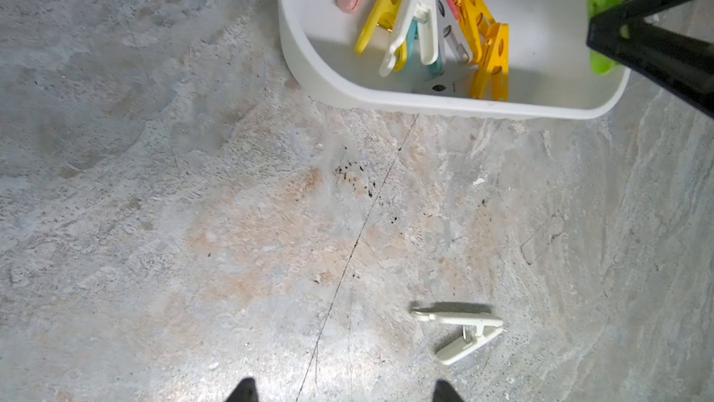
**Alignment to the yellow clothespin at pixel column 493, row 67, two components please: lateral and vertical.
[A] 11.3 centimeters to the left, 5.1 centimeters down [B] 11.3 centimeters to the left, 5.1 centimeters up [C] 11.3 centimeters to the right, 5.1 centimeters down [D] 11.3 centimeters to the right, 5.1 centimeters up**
[D]

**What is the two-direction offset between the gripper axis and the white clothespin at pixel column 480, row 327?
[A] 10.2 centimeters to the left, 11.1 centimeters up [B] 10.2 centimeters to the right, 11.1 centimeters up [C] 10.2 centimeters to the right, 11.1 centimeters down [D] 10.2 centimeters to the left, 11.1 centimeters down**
[C]

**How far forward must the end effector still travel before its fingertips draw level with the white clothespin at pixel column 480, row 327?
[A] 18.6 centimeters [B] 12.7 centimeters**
[B]

